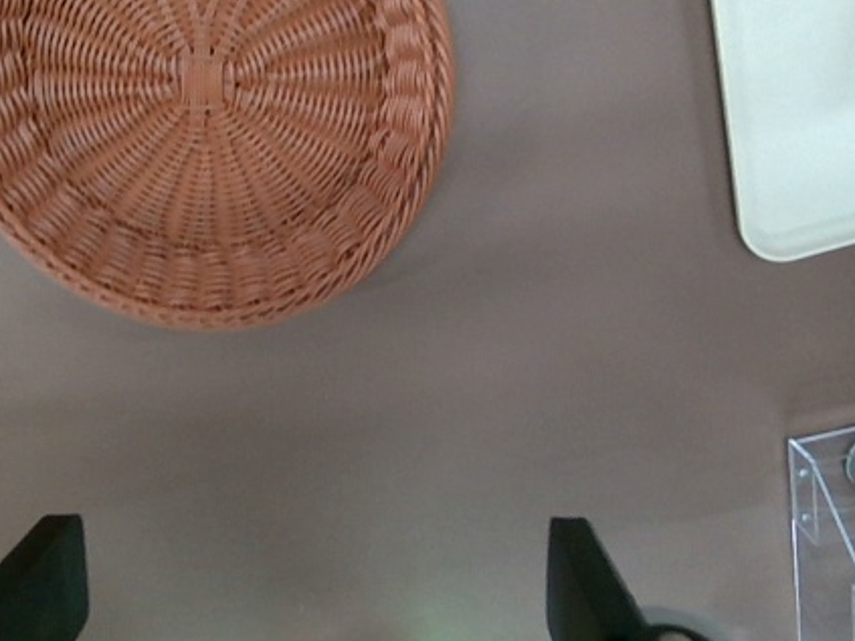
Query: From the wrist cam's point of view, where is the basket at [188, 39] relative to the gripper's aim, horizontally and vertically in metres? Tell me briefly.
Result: Jog 0.101 m to the left and 0.142 m up.
